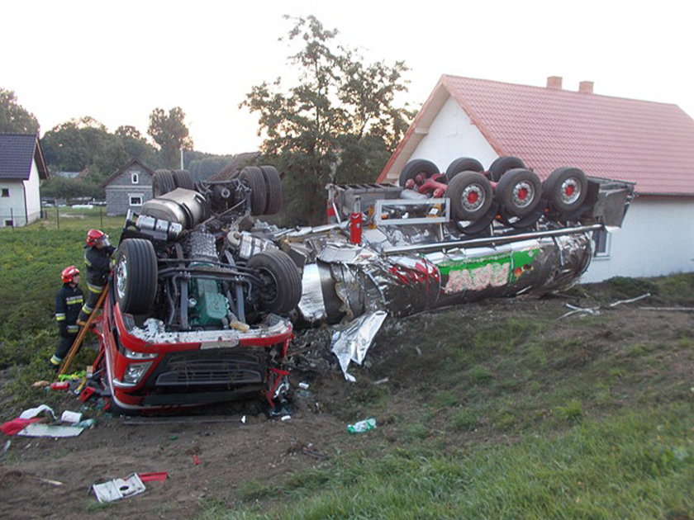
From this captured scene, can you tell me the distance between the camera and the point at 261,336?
5.39m

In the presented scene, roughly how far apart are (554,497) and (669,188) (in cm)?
1353

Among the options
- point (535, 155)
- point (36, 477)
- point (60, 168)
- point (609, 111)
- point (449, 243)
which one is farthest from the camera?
point (60, 168)

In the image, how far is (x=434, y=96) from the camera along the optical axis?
50.9ft

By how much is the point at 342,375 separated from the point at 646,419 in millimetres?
3615

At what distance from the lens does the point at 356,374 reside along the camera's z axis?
695 cm

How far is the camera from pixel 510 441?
432 cm

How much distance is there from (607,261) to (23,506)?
42.0ft

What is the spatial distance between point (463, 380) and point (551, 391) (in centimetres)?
112

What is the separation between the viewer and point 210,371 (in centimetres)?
546

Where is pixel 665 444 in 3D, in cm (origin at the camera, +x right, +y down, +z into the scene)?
(183, 106, 340)

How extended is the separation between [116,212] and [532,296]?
129 feet

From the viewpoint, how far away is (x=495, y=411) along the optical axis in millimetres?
5207

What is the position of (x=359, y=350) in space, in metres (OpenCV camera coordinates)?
(0.15, 1.03, 6.76)

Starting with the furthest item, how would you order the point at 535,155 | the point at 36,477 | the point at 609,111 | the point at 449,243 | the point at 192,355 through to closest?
the point at 609,111 > the point at 535,155 > the point at 449,243 > the point at 192,355 > the point at 36,477

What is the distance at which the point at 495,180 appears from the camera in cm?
1027

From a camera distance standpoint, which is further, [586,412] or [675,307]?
[675,307]

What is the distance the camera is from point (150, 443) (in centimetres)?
534

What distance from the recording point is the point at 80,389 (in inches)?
256

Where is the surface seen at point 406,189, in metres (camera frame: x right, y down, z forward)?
(1.01, -1.21, 10.10)

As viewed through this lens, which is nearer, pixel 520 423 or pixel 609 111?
pixel 520 423

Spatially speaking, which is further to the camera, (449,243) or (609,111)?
(609,111)

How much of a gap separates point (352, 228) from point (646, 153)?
1118 centimetres
